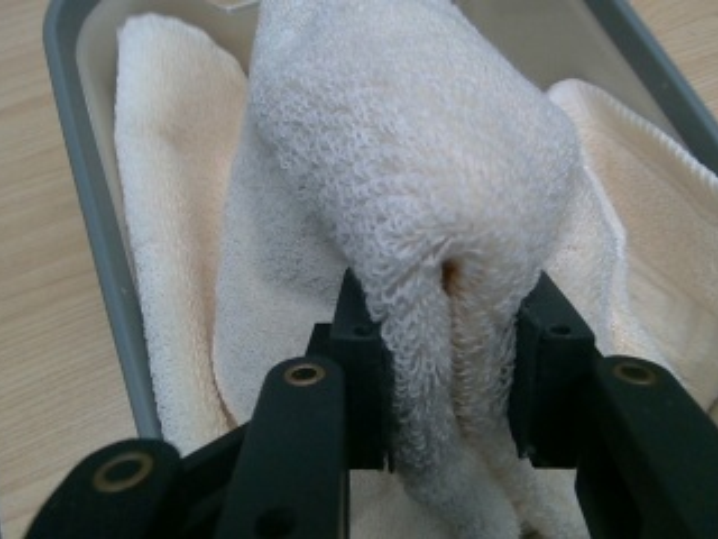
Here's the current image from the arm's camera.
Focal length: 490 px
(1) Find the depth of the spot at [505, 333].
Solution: Around 86 millimetres
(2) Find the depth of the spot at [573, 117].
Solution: Around 190 millimetres
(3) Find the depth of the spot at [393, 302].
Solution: Around 79 millimetres
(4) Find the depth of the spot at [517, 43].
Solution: Around 229 millimetres
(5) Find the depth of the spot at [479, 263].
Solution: Around 80 millimetres
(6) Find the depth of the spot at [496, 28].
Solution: Around 239 millimetres
